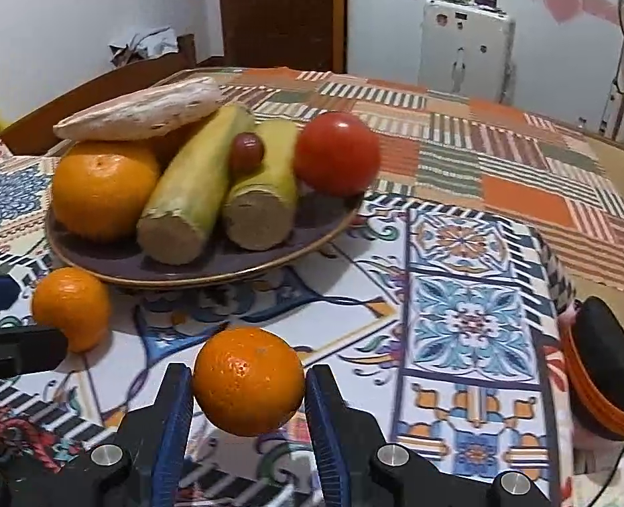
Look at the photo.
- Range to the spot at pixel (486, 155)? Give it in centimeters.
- 80.6 cm.
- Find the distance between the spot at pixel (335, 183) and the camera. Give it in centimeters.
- 21.4 cm.
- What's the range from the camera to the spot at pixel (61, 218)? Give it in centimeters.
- 19.0 cm.
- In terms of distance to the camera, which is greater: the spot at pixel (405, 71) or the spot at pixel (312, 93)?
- The spot at pixel (405, 71).
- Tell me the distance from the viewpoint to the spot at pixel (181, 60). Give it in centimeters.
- 125.2 cm.
